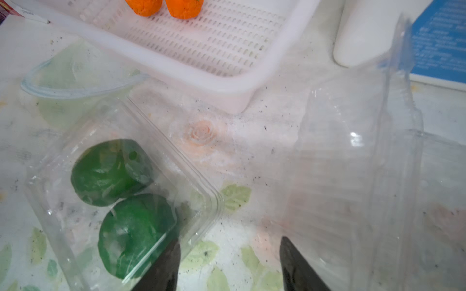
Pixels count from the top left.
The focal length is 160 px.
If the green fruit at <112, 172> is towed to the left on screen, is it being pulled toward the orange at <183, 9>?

no

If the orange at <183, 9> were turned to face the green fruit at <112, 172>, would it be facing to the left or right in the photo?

left

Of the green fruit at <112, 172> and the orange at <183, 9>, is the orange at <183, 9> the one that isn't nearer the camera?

yes

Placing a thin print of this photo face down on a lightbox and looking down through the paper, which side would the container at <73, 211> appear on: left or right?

right

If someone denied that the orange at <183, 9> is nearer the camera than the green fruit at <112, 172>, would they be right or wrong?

right

